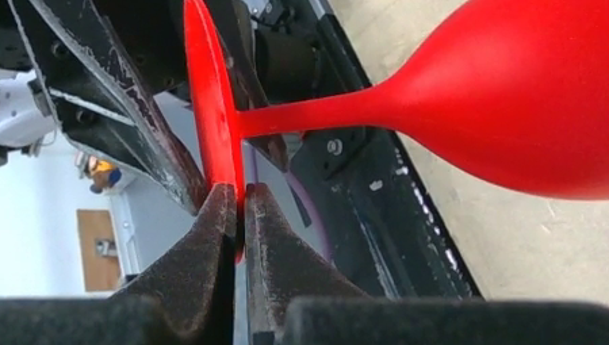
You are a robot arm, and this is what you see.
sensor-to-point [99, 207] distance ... 287.9 centimetres
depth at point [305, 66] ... 50.6 centimetres
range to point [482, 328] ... 3.5 centimetres
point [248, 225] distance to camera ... 11.3 centimetres
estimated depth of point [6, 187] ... 265.4 centimetres
